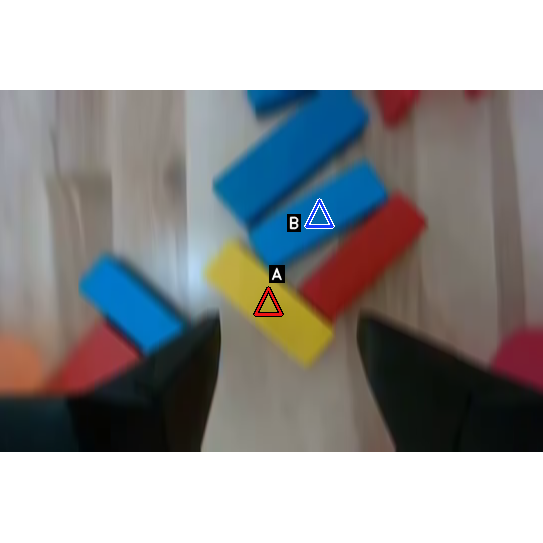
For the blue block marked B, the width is 2.6cm.
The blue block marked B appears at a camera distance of 17.0cm.
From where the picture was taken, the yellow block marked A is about 16.9cm away.
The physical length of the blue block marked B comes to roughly 7.5cm.
